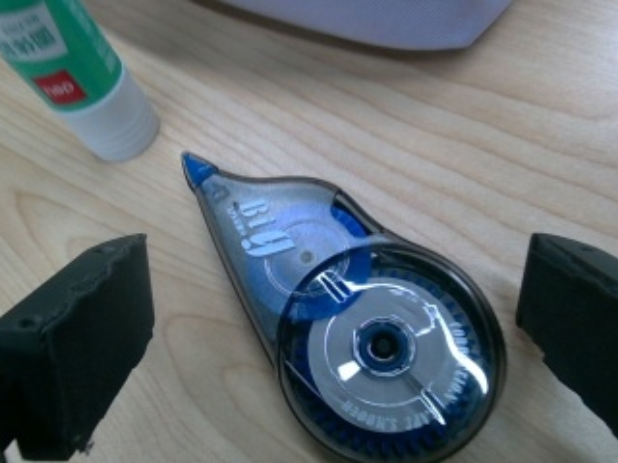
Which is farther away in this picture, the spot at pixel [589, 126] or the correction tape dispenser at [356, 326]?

the spot at pixel [589, 126]

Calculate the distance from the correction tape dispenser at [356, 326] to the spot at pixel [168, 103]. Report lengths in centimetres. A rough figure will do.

approximately 11 cm

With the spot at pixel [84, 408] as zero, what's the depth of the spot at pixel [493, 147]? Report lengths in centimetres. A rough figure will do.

approximately 6 cm

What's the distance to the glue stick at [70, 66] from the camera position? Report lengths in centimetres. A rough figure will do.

approximately 11 cm

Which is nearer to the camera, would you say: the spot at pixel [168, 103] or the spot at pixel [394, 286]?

the spot at pixel [394, 286]

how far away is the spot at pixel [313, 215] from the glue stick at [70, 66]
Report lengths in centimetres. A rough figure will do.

approximately 7 cm

